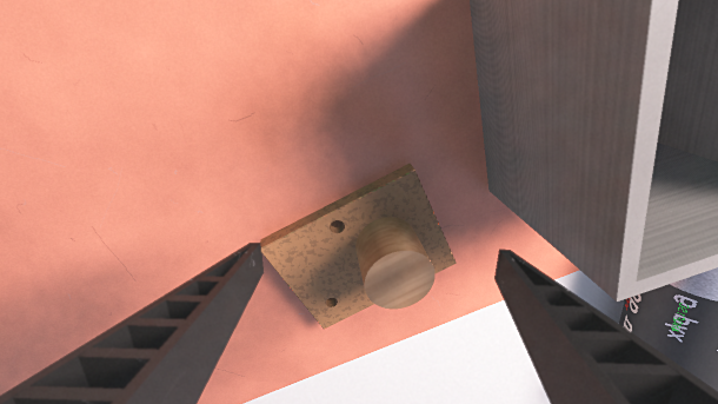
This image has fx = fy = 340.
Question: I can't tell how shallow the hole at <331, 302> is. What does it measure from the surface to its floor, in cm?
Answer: 0.6cm

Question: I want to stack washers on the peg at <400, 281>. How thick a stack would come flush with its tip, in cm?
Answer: 3.2cm

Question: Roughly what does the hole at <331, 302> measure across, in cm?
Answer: 0.7cm

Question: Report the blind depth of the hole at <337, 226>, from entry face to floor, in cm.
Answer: 0.7cm

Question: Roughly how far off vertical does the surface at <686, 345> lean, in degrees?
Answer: 40°

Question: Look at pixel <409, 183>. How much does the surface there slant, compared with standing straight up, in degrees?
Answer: 90°

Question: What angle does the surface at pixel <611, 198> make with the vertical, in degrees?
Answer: 0°

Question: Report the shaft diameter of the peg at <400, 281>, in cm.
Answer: 3.4cm

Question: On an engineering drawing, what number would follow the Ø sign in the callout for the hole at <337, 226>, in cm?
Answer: 0.8cm

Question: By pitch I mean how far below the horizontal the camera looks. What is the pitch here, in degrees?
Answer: 63°

